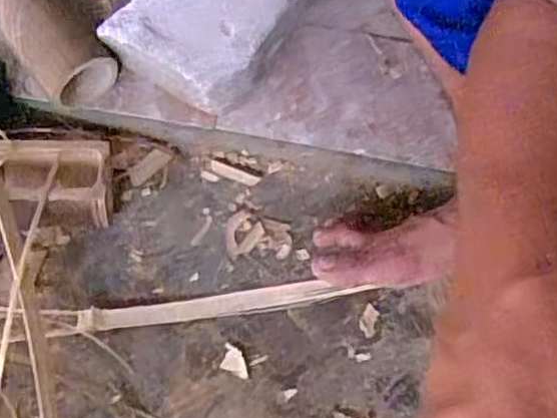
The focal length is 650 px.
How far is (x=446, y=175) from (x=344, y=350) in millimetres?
179

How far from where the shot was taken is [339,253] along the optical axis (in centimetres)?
55.9

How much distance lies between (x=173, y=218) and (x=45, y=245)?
122mm

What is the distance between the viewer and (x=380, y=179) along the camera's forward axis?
620 millimetres

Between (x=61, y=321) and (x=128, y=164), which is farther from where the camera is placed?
(x=128, y=164)

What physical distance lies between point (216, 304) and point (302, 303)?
7.5cm

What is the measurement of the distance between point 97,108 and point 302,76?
0.660 ft

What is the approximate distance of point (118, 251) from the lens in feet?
2.014

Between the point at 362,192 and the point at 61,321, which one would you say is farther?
the point at 362,192

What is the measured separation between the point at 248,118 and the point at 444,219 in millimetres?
197

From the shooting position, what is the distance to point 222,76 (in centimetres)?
55.4

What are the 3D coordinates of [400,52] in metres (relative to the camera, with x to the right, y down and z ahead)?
(0.120, -0.155, 0.630)

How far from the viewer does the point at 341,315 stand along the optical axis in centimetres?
59.4

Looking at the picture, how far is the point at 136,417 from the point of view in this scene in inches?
22.51

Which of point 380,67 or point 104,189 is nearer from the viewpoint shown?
point 104,189

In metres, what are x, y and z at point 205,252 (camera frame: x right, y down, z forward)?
(-0.068, 0.037, 0.614)

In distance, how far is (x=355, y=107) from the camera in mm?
618

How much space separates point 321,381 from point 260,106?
24.8 centimetres

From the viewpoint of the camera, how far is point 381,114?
0.614m

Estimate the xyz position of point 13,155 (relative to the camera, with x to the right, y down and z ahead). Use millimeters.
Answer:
(-246, -50, 589)

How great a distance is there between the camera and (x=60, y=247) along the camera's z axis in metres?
0.615
